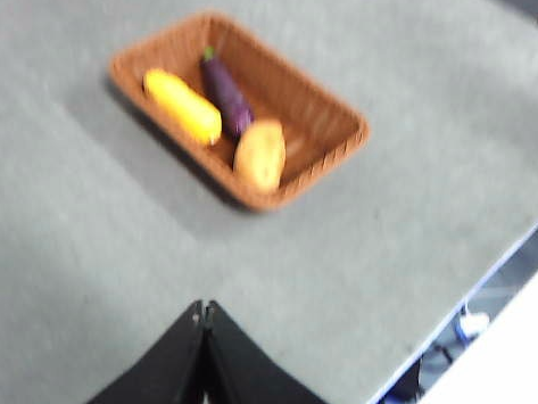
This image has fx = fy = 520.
the slim dark purple eggplant near (222, 90) aperture needed: 3.9 cm
point-to-point distance the brown woven wicker basket near (325, 130)–the yellow corn cob near (193, 113): 16.4 cm
